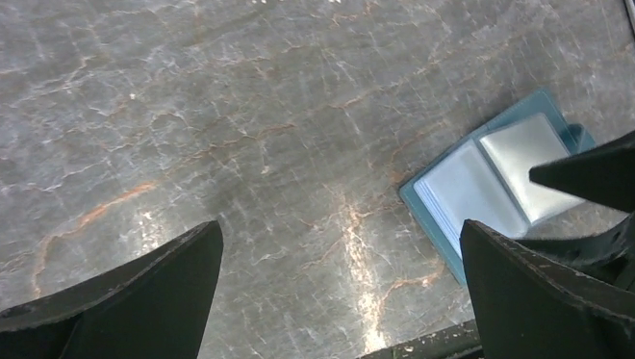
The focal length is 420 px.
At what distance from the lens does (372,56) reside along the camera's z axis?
1.128 feet

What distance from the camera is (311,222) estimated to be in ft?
1.069

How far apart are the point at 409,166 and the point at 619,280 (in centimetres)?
18.0

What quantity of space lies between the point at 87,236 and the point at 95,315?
9.69 inches

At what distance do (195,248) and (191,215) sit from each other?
191 millimetres

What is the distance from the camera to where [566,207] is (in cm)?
34.4

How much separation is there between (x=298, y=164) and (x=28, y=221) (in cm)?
18.5

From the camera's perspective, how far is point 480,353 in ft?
1.162

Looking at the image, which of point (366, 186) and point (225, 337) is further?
point (366, 186)

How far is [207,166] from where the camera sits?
31.2 cm

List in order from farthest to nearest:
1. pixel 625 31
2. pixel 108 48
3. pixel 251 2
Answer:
pixel 625 31
pixel 251 2
pixel 108 48

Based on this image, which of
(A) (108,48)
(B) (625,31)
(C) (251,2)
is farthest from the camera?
(B) (625,31)

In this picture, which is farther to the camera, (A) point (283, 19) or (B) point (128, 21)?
(A) point (283, 19)

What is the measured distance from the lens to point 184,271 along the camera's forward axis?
11.6 cm

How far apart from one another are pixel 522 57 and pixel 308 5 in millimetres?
205

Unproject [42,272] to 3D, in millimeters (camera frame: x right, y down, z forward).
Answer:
(-181, 62, 286)

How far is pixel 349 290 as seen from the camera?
12.99 inches

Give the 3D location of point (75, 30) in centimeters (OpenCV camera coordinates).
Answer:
(-16.6, -10.3, 29.8)

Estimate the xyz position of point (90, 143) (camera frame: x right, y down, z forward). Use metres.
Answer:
(-0.155, -0.024, 0.296)

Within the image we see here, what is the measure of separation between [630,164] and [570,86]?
0.550 feet

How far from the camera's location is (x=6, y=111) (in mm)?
287

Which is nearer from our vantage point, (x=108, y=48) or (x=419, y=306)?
(x=108, y=48)

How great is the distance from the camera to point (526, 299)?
0.303 ft
